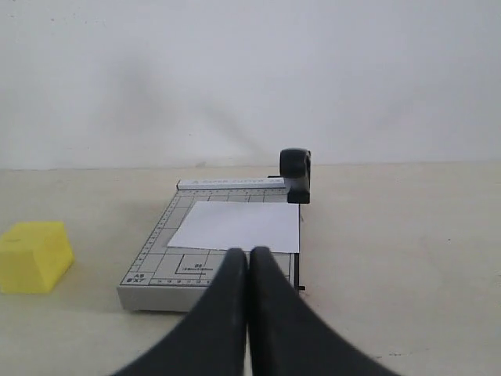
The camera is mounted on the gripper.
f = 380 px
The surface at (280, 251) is 38 mm above the table.
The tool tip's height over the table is 214 mm.
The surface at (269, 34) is 226 mm above the table.
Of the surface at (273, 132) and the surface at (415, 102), the surface at (415, 102) is higher.
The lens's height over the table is 294 mm.
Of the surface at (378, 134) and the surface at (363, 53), the surface at (363, 53) is higher.
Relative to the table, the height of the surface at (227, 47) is 210 mm.
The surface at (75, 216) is 0 mm above the table.
